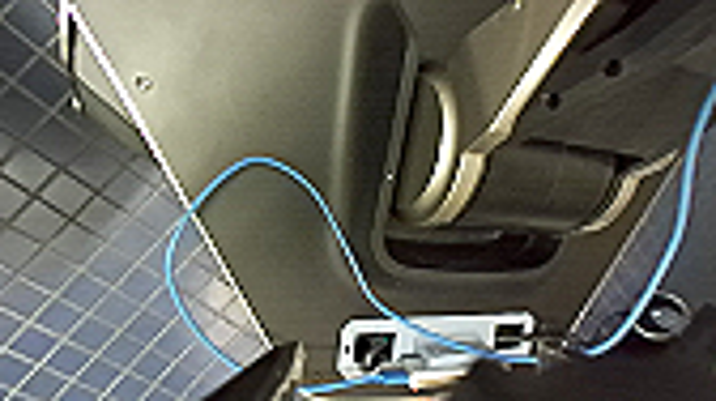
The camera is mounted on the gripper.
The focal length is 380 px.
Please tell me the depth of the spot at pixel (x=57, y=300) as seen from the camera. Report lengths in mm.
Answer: about 564 millimetres
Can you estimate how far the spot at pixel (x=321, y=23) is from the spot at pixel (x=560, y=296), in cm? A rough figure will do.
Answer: about 38 centimetres
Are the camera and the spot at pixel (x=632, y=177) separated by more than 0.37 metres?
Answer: no
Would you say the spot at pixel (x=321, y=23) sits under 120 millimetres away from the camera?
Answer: no
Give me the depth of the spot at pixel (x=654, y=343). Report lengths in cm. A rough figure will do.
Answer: about 102 centimetres
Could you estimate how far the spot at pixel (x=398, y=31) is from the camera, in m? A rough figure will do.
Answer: about 0.28 metres
